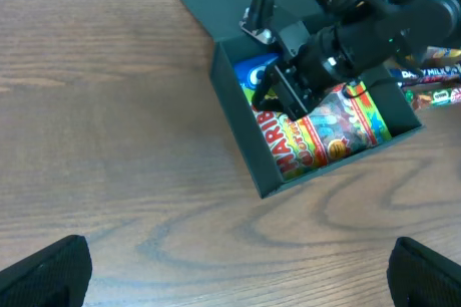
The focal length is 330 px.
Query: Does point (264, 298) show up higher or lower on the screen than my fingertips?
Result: In the image, point (264, 298) appears lower than the fingertips.
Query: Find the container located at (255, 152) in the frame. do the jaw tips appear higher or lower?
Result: The jaw tips are lower in the frame.
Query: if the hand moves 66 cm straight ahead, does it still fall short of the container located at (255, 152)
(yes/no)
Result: no
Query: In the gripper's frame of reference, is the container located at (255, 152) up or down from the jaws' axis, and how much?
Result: For the arm to point straight at the container located at (255, 152), its up/down shift in gripper coordinates is 11.2 cm down.
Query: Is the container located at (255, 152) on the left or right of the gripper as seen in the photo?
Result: From the hand's current position, the container located at (255, 152) is to the right.
